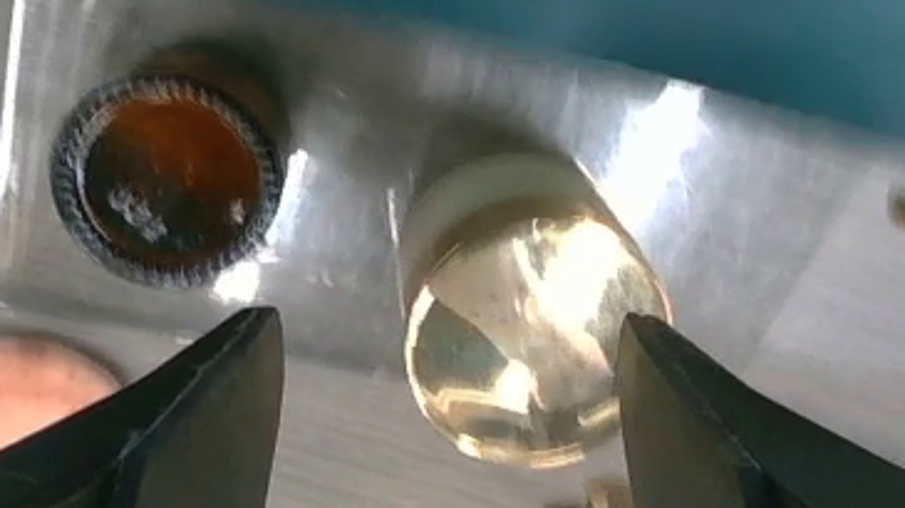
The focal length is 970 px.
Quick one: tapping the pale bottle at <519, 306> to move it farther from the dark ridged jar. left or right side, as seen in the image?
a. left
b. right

a

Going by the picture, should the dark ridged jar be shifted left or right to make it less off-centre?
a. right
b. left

a

